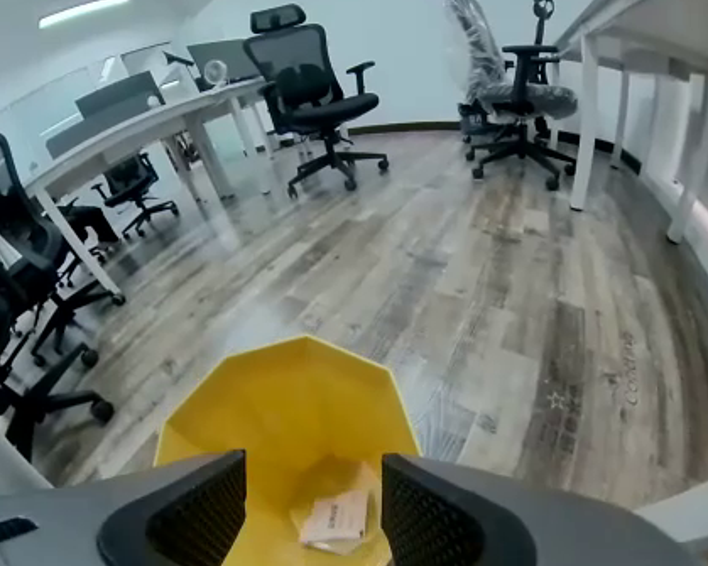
How far does the camera sit from the surface at (222,441)? Around 8.5 inches
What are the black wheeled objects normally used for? Sitting at a desk
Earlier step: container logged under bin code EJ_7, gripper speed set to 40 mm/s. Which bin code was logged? EJ_7
How far into the scene is the can @ (272,418), counting from the camera? Around 10.2 inches
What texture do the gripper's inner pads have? A fine grid of small bumps
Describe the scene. A gripper is positioned over a yellow, many-sided container with a small pale packet inside. Behind it is a bright office with a wood-plank floor, white tables and black swivel chairs. One of the chairs on the right is covered in clear plastic.
